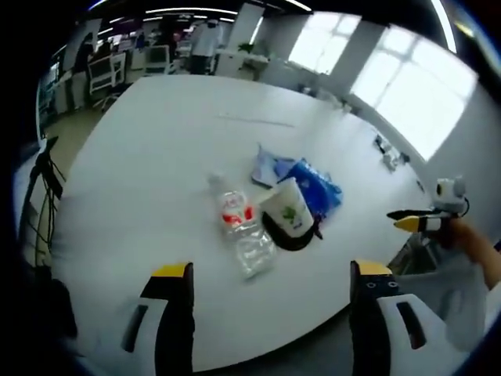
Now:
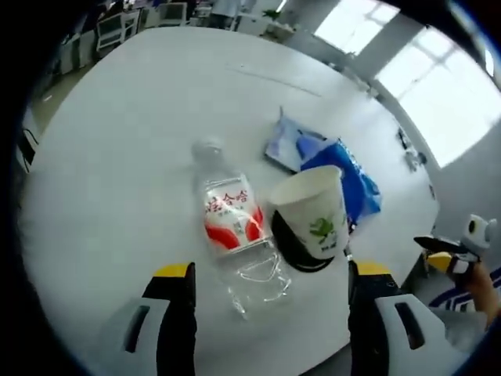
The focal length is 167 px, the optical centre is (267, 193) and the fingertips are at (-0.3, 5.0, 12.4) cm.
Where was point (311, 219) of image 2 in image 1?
[281, 208]
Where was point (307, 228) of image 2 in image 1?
[280, 214]
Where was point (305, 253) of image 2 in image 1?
[286, 236]
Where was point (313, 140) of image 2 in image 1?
[285, 163]
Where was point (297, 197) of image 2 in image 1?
[271, 196]
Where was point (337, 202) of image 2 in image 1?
[296, 196]
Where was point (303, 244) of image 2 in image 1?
[282, 229]
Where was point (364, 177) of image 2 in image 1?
[327, 182]
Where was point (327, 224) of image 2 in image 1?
[291, 210]
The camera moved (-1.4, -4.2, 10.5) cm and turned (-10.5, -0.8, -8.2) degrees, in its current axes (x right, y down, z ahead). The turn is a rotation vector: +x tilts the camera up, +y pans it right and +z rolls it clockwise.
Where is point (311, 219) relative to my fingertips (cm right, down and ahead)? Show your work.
Same point in image 1: (281, 208)
Lens distortion: small
Without the rotation = (281, 208) rotated by (10.5, 0.8, 8.2) degrees = (283, 179)
Disparity in y = 179 - 219 = -40 px
Pixels from centre = 179 - 193 = -14 px
Depth = (focal length * move down - pixels from centre * move ahead) / disparity = (167 * (-4.2) - (-14) * 10.5) / (-40) = (-701.4 - (-147)) / (-40) = -554.4 / (-40) = 13.9 cm
Right of the camera ≈ 3.8 cm
Down from the camera ≈ 2.3 cm
From the fingertips = (right, down, depth) - fingertips = (3.8, 2.3, 13.9) - (-0.3, 5.0, 12.4) = (4.1, -2.7, 1.5) cm
Between the fingers? no
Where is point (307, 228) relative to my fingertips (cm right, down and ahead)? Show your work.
Same point in image 1: (280, 214)
Lens distortion: small
Without the rotation = (280, 214) rotated by (10.5, 0.8, 8.2) degrees = (281, 185)
Disparity in y = 185 - 228 = -43 px
Pixels from centre = 185 - 193 = -8 px
Depth = (focal length * move down - pixels from centre * move ahead) / disparity = (167 * (-4.2) - (-8) * 10.5) / (-43) = (-701.4 - (-84)) / (-43) = -617.4 / (-43) = 14.4 cm
Right of the camera ≈ 3.6 cm
Down from the camera ≈ 3.1 cm
From the fingertips = (right, down, depth) - fingertips = (3.6, 3.1, 14.4) - (-0.3, 5.0, 12.4) = (3.9, -1.9, 2.0) cm
Between the fingers? no
